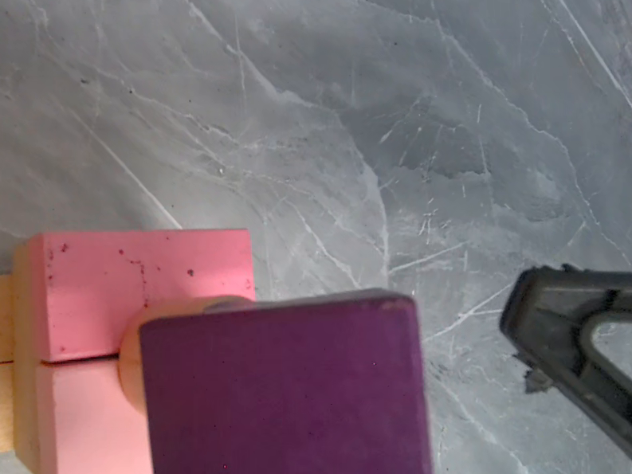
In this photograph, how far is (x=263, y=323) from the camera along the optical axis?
3.11 inches

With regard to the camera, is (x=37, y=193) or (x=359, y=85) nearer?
(x=37, y=193)

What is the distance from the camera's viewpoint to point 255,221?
9.15 inches

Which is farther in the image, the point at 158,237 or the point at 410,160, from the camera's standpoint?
the point at 410,160

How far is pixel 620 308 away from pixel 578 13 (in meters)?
0.38

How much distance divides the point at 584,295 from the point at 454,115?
21.8 cm

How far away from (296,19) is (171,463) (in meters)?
0.22

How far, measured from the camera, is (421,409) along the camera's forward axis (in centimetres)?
8.0

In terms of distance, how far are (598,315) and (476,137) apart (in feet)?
0.76

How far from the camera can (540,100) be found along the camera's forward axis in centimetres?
40.7

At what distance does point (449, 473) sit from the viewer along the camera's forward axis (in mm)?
307

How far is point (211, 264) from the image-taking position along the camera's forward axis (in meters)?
0.14

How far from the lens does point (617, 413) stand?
0.13 metres

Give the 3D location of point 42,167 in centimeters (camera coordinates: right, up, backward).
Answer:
(-9.4, 2.3, -17.0)

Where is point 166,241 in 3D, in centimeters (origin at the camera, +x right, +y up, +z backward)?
(-4.0, -0.1, -13.6)

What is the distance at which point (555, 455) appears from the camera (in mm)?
383

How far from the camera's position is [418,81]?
1.046 ft

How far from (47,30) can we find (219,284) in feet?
0.36

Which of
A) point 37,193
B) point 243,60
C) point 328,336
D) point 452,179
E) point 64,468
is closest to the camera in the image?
point 328,336

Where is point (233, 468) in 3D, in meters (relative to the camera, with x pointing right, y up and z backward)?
(-0.013, -0.033, -0.079)

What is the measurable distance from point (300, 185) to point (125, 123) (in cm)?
8.8

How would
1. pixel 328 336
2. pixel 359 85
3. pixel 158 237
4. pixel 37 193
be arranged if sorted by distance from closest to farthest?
pixel 328 336 → pixel 158 237 → pixel 37 193 → pixel 359 85
